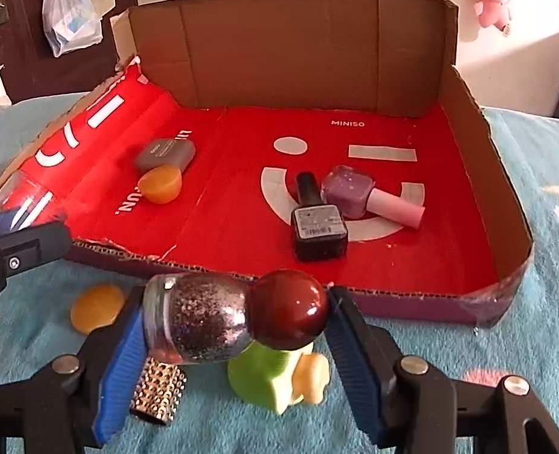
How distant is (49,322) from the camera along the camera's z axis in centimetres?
20.8

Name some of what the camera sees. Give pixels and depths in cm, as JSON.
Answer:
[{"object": "dark red ball cap", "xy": [290, 311], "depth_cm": 10.5}, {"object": "green frog toy", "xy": [274, 375], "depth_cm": 15.6}]

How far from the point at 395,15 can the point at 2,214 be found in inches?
14.18

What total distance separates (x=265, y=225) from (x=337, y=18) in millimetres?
223

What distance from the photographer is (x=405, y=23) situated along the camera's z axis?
308mm

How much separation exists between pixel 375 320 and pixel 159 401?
0.417 ft

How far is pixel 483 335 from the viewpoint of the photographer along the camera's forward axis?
0.631ft

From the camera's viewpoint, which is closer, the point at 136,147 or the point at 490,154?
the point at 490,154

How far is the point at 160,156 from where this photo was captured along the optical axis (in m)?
0.310

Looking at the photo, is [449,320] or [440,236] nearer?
[449,320]

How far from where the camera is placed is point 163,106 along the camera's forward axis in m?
0.402

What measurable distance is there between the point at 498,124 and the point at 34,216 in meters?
0.466

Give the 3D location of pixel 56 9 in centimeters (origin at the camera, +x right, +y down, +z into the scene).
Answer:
(-63.5, -63.2, 78.9)

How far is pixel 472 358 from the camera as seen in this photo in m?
0.183

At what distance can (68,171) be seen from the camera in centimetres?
29.5

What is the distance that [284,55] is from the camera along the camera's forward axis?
1.183 feet

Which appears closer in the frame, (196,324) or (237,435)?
(196,324)

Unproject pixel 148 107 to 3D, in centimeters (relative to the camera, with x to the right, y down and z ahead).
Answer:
(-14.8, -13.6, 38.4)
